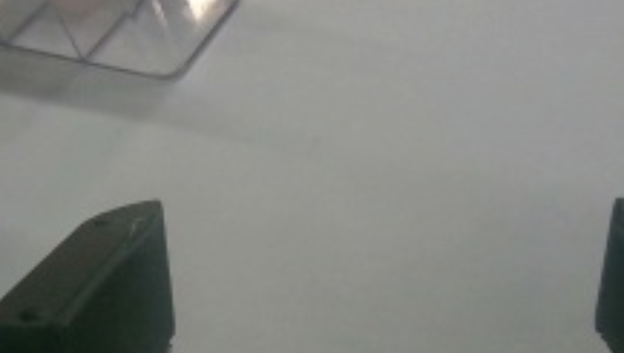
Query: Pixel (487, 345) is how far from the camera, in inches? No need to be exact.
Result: Around 6 inches
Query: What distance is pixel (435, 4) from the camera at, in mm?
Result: Around 256 millimetres
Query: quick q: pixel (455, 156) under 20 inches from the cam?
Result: Yes
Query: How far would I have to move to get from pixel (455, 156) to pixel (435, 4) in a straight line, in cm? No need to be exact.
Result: Around 8 centimetres
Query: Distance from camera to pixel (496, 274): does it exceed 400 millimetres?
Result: No
